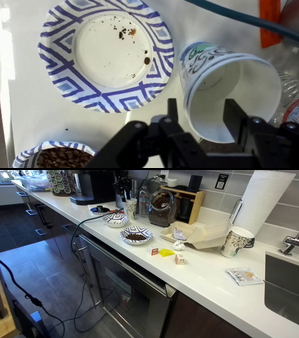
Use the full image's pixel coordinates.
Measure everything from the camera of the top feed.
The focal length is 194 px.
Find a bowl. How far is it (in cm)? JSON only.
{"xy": [108, 53], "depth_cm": 25.9}
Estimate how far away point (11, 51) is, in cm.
24.4
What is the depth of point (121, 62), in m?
0.267
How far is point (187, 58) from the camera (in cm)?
22.4
